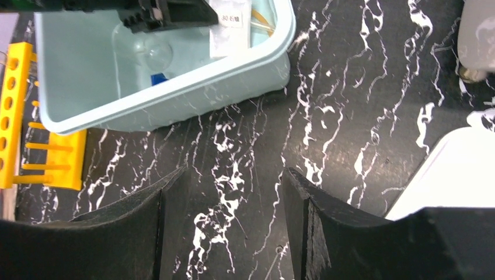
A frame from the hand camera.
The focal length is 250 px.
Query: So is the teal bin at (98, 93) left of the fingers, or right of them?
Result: left
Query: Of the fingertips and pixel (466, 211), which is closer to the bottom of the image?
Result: pixel (466, 211)
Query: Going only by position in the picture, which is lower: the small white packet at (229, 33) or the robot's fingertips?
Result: the robot's fingertips
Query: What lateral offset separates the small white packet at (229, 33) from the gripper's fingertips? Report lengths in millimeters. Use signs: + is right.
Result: -14
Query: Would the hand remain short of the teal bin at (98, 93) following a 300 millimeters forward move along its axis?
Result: no
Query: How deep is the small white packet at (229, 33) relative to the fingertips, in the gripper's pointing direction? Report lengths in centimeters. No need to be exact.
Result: 26
